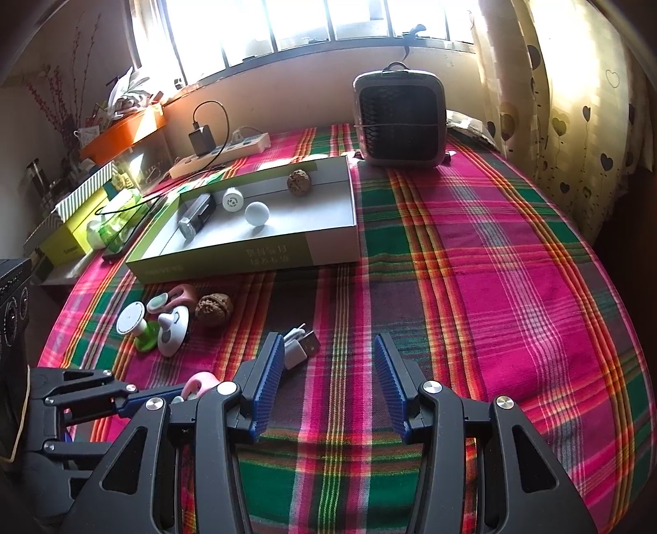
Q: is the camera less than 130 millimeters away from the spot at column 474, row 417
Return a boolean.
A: true
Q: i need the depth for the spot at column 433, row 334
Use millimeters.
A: 147 millimeters
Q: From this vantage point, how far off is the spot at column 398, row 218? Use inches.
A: 9.1 inches
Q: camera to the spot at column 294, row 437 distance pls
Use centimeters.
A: 11.8 centimeters
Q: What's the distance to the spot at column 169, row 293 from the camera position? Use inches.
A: 7.4 inches
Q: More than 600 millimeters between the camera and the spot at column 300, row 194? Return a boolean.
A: false
